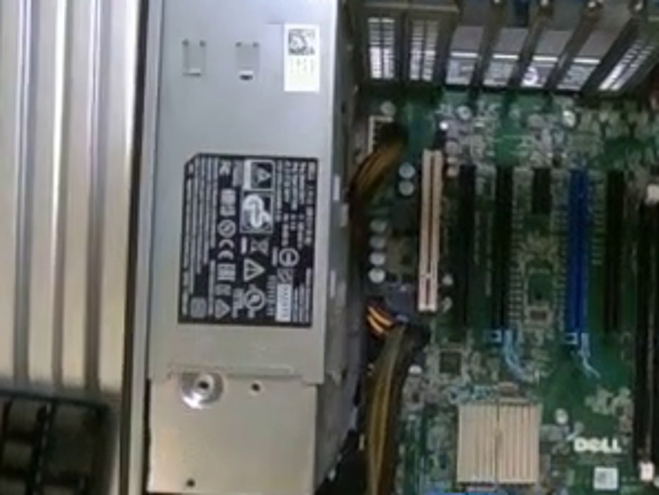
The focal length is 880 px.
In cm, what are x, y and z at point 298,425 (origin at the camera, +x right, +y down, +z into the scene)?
(-1.1, 6.7, 32.8)

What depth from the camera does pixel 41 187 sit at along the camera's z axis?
51.7cm

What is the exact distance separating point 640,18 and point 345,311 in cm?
18.5

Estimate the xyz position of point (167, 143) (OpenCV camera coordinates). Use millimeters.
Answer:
(-60, -38, 343)

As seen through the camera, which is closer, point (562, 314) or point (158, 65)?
point (158, 65)

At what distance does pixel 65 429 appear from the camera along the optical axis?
47.5cm

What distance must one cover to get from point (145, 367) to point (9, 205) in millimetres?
226

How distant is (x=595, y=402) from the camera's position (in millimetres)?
462

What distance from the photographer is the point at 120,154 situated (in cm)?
51.7

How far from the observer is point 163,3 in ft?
1.143

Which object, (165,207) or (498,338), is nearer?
(165,207)

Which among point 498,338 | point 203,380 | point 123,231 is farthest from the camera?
point 123,231

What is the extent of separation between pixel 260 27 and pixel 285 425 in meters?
0.151

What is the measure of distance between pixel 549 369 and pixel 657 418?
0.066 m

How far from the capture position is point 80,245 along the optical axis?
1.678ft

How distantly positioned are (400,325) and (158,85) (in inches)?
5.86

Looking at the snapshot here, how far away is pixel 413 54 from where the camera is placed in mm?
442

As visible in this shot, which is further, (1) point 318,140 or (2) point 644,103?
(2) point 644,103

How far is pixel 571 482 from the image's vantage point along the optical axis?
1.500ft

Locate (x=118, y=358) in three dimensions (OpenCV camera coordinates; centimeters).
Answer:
(-11.7, 6.3, 50.2)

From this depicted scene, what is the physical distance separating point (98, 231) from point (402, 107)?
0.185 meters

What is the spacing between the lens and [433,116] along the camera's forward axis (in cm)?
48.9

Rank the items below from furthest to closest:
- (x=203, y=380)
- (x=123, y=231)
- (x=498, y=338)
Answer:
(x=123, y=231), (x=498, y=338), (x=203, y=380)
